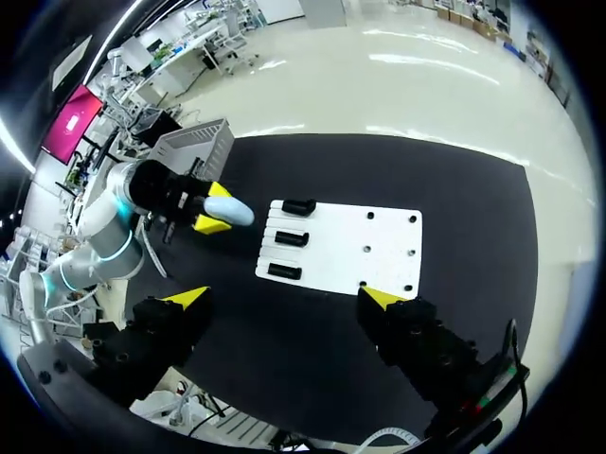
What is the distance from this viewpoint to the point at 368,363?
256 millimetres

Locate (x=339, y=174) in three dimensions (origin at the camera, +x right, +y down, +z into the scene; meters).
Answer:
(0.096, -0.094, 0.390)

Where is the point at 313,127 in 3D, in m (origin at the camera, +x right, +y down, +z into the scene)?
(0.180, -0.761, 1.495)

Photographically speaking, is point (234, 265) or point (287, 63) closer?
point (234, 265)

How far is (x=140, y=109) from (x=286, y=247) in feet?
10.584

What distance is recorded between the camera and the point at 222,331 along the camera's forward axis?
351 mm

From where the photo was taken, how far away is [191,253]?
438 millimetres

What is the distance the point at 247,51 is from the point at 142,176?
13.075 feet

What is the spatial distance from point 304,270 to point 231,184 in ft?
0.896

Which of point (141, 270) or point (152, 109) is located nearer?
point (141, 270)

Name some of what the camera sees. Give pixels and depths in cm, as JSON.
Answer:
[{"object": "stands", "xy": [291, 238], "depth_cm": 34.9}, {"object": "case", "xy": [232, 211], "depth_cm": 20.1}, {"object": "basket", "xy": [193, 147], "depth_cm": 59.1}, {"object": "board", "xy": [351, 250], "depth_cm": 33.1}]

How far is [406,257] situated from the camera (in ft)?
0.972

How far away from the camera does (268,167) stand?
0.450 meters

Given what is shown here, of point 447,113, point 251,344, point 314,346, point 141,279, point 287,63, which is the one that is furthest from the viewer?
point 287,63

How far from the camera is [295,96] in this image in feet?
5.643

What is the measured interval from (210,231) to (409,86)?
2086 mm

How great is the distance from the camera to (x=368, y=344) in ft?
0.886

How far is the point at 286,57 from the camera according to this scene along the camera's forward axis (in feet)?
7.113
